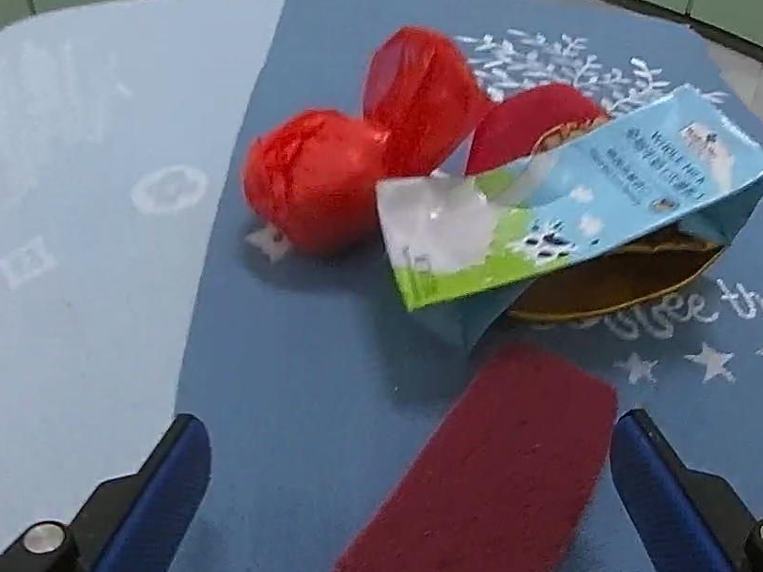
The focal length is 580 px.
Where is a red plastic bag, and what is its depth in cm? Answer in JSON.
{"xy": [313, 174], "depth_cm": 17.3}
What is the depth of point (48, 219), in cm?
20.4
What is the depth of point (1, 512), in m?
0.117
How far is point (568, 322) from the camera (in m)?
0.179
